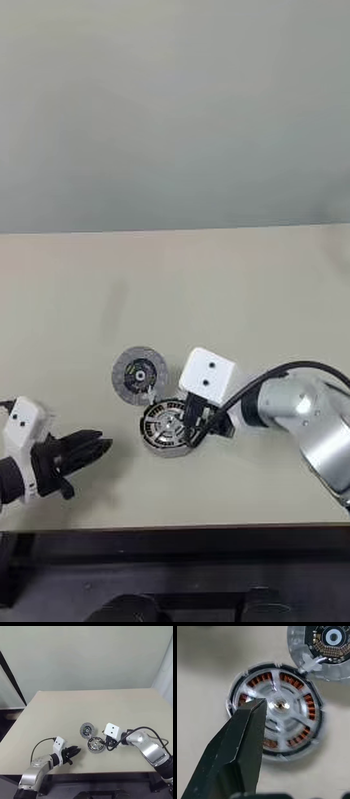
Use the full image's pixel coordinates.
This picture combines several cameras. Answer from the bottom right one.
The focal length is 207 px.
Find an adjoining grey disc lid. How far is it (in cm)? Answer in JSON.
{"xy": [334, 634], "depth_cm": 19.1}
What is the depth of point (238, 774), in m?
0.06
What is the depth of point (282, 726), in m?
0.19
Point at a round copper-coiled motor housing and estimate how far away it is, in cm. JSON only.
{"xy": [276, 710], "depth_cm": 19.5}
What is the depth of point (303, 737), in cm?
19.3
